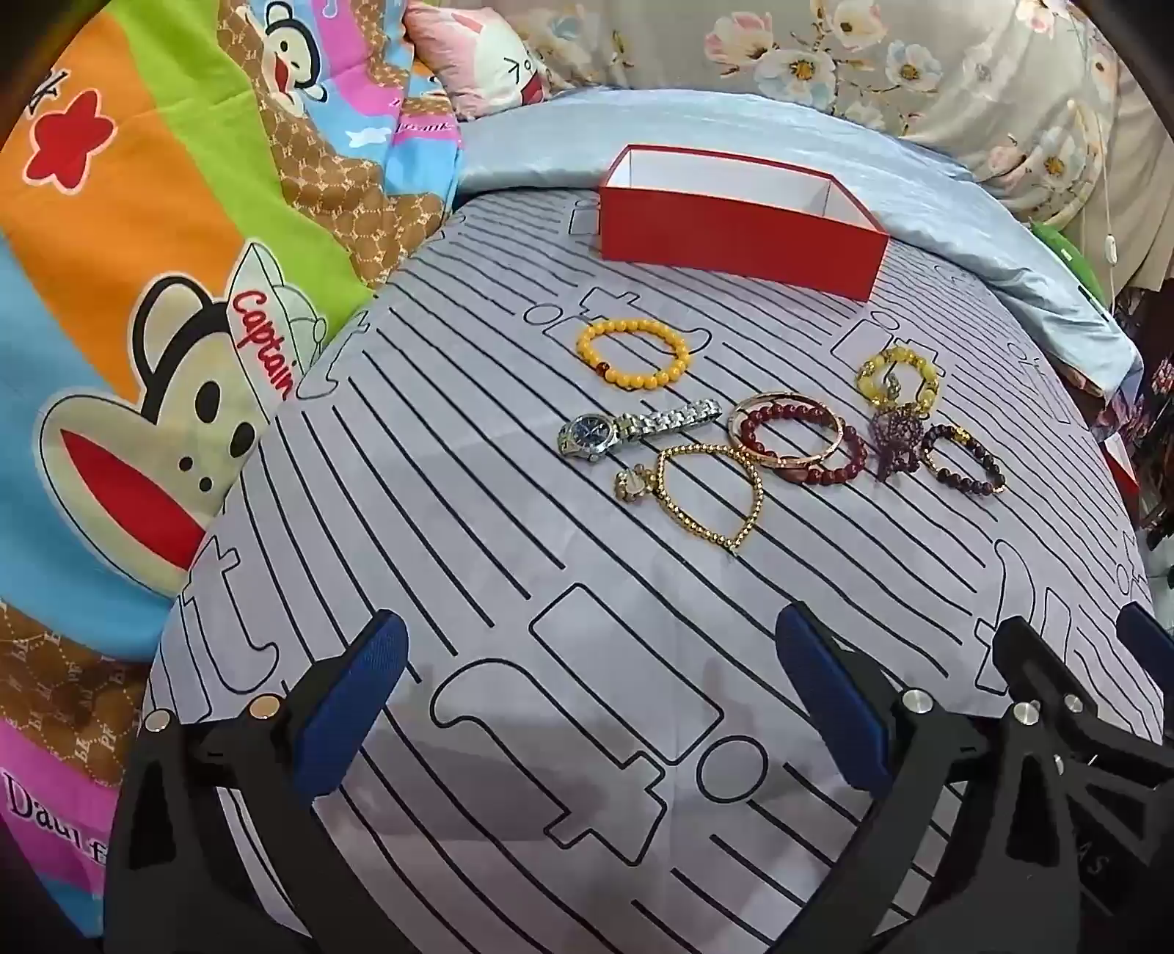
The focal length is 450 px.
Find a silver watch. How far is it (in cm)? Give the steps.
Pixel: (588, 435)
Opposite edges: (557, 448), (707, 398)
Size in pixels = √((707 − 557)² + (448 − 398)²) = 158 px
Actual size ≈ 8.2 cm
Distance from the camera = focal length × actual size ÷ size in pixels = 450 × 8.2 ÷ 158 = 23.4 cm
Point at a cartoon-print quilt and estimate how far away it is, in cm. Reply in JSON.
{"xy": [593, 763], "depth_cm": 13.3}
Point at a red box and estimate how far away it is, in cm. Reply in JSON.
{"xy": [748, 216], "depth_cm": 27.7}
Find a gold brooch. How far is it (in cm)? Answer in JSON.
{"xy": [637, 481], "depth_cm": 19.8}
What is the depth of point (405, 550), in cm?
18.9
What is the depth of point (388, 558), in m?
0.185
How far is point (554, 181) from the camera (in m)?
0.439
